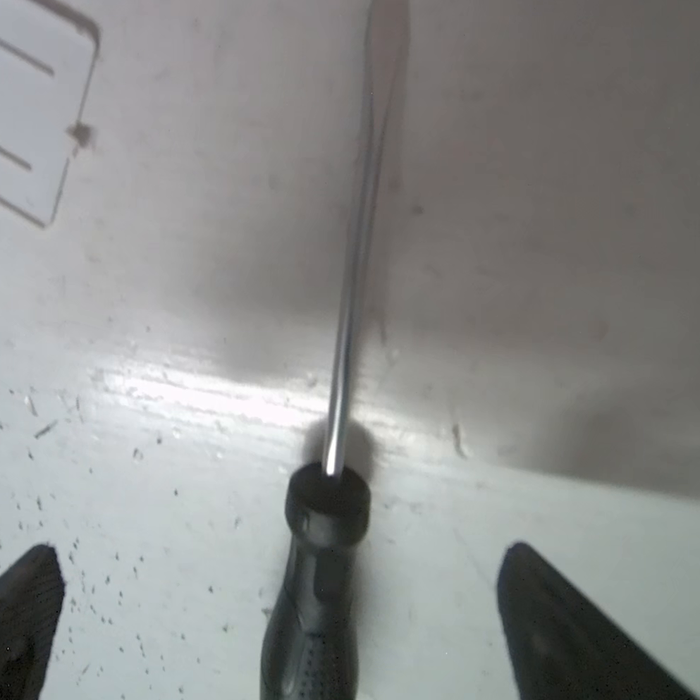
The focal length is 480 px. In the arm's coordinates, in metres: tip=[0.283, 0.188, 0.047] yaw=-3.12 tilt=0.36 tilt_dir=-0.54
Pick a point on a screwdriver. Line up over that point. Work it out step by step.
Screwdriver: pixel (328, 503)
Where the gripper would land: (303, 497)
Error right in the image ≈ 0.006 m
Error up in the image ≈ 0.000 m
Image right, in the arm's axes = (cos(yaw), sin(yaw)) = (cos(-3.12), sin(-3.12)) = (-1.000, -0.022)
Image up, in the arm's axes = (-sin(yaw), cos(yaw)) = (0.022, -1.000)
Move = error right · image right + error up · image up = 0.006 · (-1.000, -0.022) + 0.000 · (0.022, -1.000) = (-0.006, 0.000) m
Target = tip + move = (0.283, 0.188) + (-0.006, 0.000) = (0.277, 0.188) m
Length of the move = √((-0.006)² + 0.000²) = 0.006 m
Lined up already (within 0.02 m)? 0.006 < 0.02, so yes
